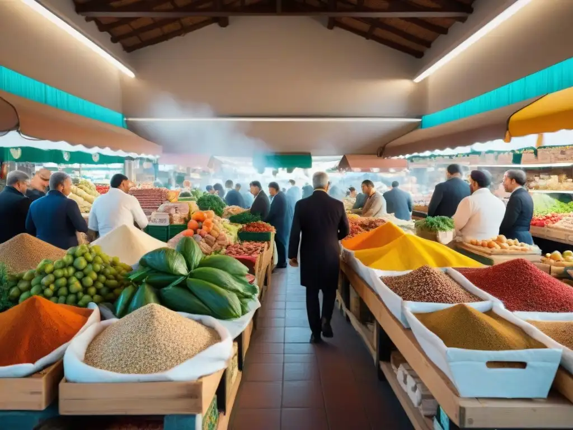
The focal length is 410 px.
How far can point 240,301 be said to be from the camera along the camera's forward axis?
2.24m

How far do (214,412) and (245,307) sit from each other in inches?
21.3

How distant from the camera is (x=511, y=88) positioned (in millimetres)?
7148

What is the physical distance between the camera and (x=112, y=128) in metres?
8.13

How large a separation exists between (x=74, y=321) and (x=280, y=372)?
1.98 metres

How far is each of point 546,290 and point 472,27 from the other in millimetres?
6765

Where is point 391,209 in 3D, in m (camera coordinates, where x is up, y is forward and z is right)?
(0.11, 8.46, 2.15)

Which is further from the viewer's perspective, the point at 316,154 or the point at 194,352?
the point at 316,154

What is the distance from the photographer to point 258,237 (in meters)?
5.49

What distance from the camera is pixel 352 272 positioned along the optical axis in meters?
3.80

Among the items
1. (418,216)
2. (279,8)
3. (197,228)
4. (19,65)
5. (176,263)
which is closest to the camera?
(176,263)

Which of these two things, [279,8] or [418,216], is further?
[418,216]

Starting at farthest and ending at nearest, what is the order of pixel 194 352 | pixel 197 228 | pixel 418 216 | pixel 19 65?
pixel 418 216 > pixel 19 65 > pixel 197 228 > pixel 194 352

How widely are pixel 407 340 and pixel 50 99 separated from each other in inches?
306

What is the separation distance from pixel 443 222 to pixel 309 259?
6.12 ft

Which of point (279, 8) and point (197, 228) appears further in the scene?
point (279, 8)

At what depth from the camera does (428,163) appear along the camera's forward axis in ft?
38.3

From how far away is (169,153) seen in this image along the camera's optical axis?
456 inches

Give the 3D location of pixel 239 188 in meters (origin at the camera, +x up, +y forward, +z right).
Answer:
(0.69, 10.96, -1.24)

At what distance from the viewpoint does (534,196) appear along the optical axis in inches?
299

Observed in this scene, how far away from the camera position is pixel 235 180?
530 inches

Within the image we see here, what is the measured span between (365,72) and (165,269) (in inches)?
394

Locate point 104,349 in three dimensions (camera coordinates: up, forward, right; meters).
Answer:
(-0.51, 1.55, -0.68)
